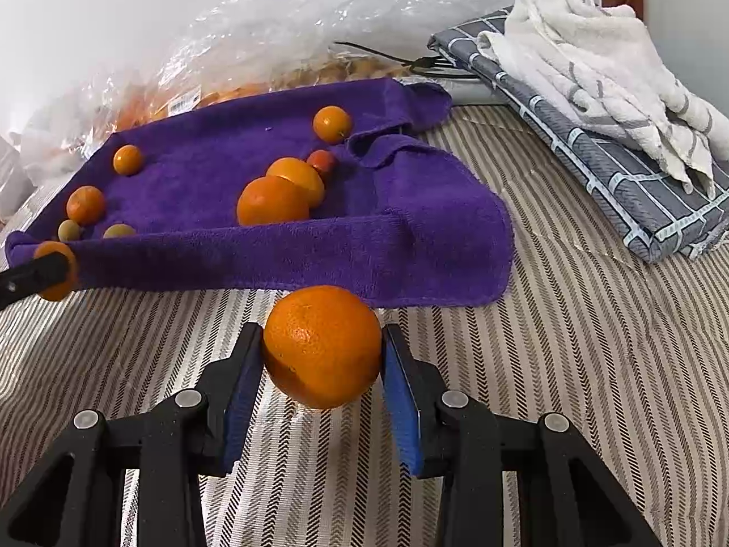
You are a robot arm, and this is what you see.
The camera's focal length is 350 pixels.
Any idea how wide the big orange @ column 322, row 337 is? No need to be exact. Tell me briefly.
Probably around 0.04 m.

